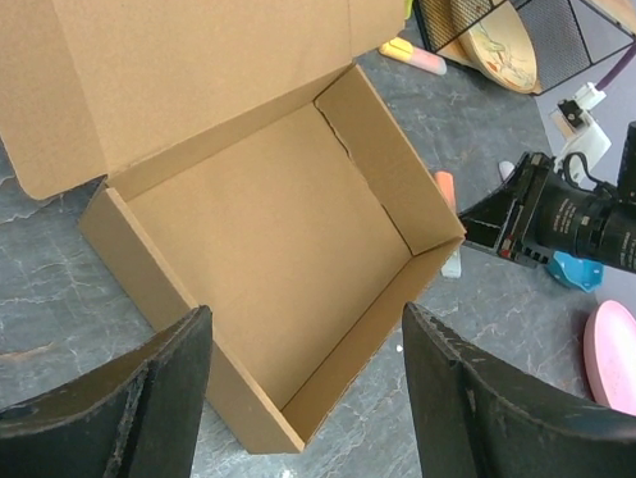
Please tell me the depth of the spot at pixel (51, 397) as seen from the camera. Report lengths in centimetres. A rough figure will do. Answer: 8cm
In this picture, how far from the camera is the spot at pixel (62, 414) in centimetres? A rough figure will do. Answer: 7cm
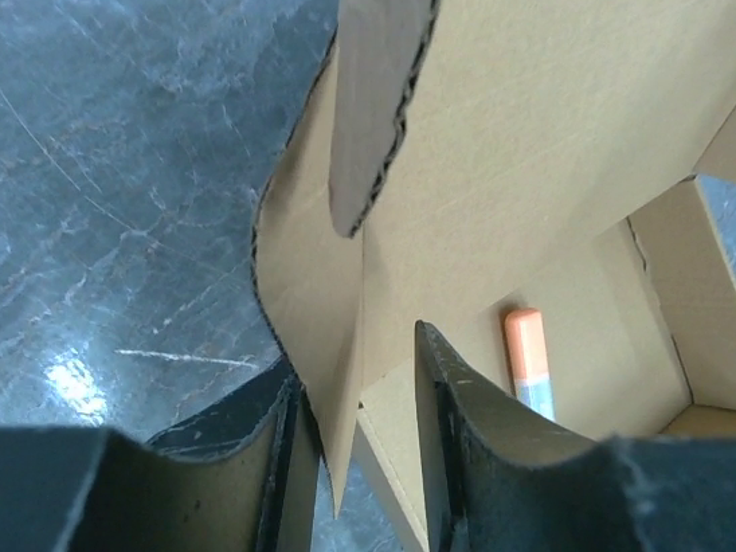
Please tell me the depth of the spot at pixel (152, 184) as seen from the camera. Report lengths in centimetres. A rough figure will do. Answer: 26cm
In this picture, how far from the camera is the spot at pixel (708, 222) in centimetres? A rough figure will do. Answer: 32cm
